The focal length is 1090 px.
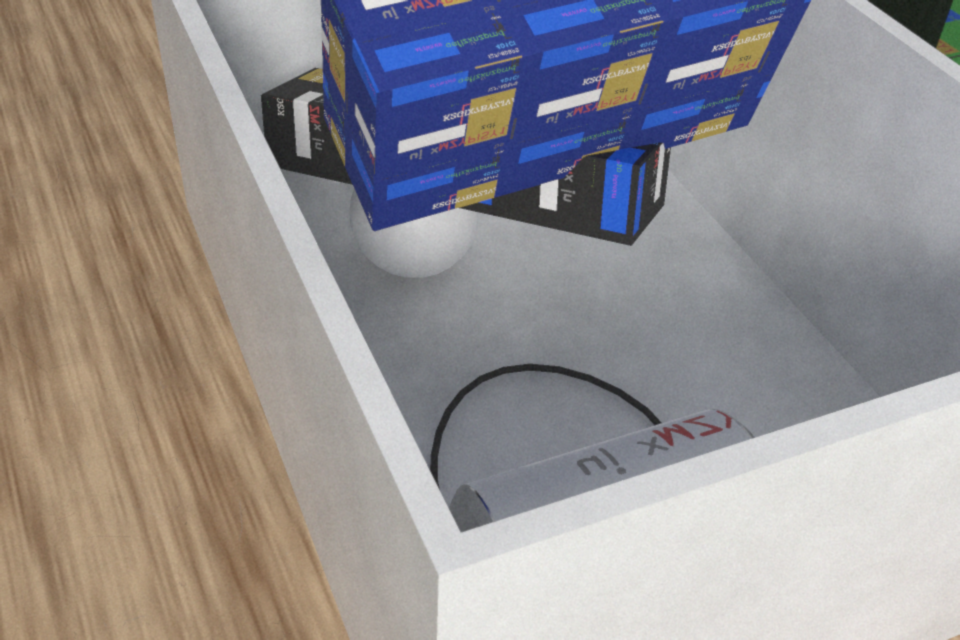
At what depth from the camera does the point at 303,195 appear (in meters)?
0.66

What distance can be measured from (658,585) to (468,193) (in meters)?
0.20

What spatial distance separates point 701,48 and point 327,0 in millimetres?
149

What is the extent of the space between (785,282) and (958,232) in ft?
0.45

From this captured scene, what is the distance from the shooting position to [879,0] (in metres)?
2.59

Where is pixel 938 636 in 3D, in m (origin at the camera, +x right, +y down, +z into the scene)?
(0.188, 0.130, 0.448)

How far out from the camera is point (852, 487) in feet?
1.07

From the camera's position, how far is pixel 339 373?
325 mm

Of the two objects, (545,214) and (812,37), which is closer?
(545,214)

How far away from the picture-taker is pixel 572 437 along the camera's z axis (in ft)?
1.72

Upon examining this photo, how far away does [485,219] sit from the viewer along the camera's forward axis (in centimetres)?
64.7

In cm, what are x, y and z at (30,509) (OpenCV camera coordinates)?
(-19.9, 8.4, 48.4)

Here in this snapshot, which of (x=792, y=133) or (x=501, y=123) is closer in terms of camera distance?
(x=501, y=123)

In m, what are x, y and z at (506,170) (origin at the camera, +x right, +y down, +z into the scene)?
(0.011, -0.063, 0.460)

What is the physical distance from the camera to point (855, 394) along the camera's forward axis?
1.815 ft

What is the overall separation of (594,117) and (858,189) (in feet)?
0.52

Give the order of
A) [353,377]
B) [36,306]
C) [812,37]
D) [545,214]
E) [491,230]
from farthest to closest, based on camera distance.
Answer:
[491,230] > [36,306] > [812,37] > [545,214] > [353,377]

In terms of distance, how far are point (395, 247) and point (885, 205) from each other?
0.24 meters

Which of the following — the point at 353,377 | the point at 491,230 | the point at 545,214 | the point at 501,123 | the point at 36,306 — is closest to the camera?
the point at 353,377

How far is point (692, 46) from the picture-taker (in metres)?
0.43

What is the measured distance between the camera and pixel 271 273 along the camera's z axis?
0.40 meters

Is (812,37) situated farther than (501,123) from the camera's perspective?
Yes

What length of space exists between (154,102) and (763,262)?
0.41m
